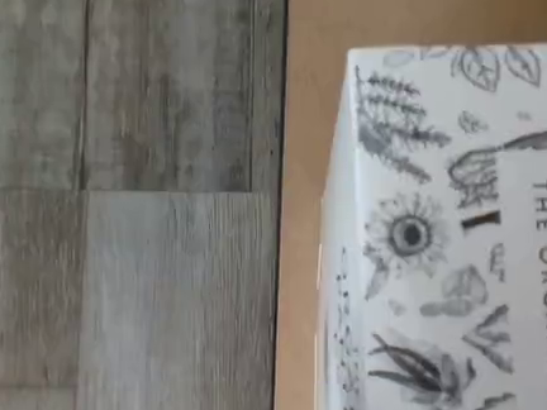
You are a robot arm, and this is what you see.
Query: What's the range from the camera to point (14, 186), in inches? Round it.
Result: 16 inches
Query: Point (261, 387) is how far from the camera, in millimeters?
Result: 380 millimeters
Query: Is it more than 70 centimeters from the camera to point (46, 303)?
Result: No
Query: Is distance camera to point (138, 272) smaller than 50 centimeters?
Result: Yes
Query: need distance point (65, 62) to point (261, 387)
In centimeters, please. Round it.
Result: 20 centimeters
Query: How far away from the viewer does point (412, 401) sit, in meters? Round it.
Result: 0.13 meters
